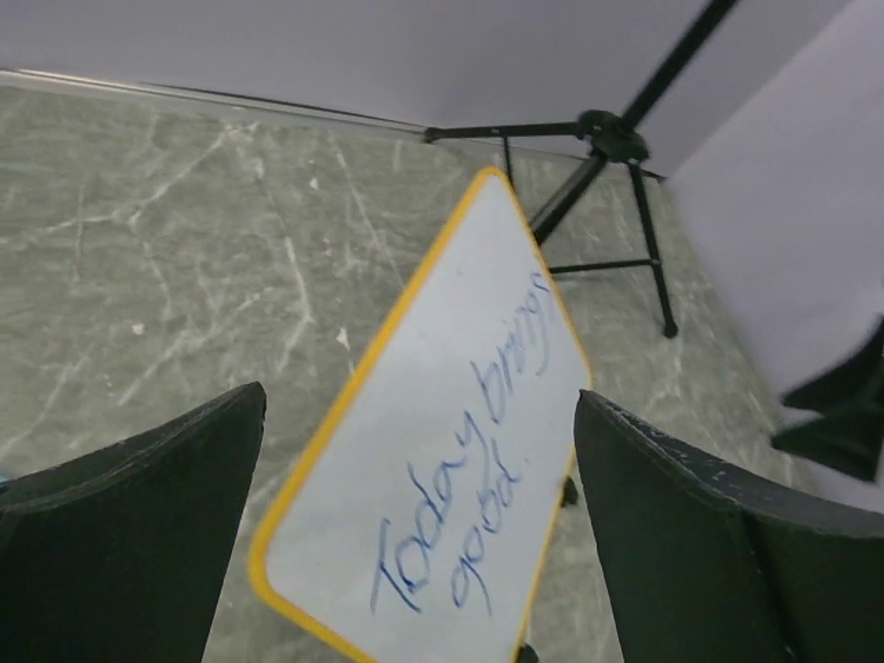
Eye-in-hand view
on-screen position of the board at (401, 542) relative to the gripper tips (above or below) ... below
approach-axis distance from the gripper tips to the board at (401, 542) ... 1.1 in
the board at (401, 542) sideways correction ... left 0.7 in
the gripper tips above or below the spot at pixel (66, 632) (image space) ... above
